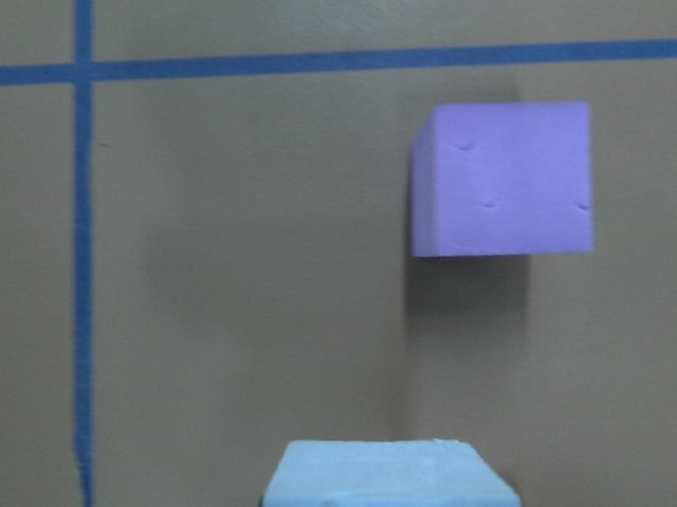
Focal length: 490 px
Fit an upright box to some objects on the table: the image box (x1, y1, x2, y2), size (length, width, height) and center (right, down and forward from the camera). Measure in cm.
- purple cube: [411, 102, 593, 257]; [6.2, 5.7, 6.2]; [6.3, -2.8, 21.2] cm

